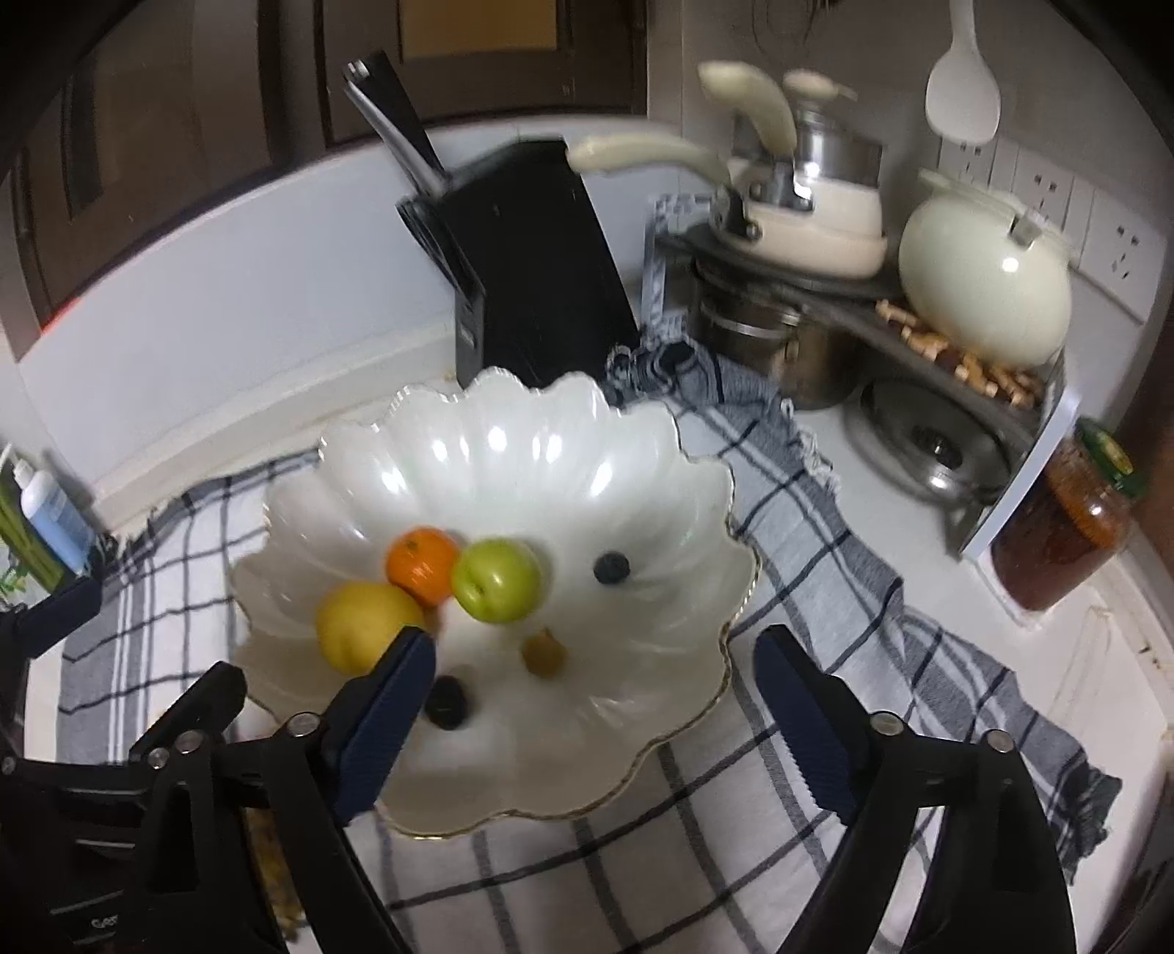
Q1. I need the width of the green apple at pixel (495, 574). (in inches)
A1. Probably around 1.9 in.

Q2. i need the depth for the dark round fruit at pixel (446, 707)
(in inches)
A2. Looks like 7.3 in.

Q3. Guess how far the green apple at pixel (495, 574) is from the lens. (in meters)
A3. Maybe 0.222 m.

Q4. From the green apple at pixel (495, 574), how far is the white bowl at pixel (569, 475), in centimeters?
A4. ~11.0 cm

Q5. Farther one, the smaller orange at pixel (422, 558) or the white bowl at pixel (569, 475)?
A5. The farther one is the white bowl.

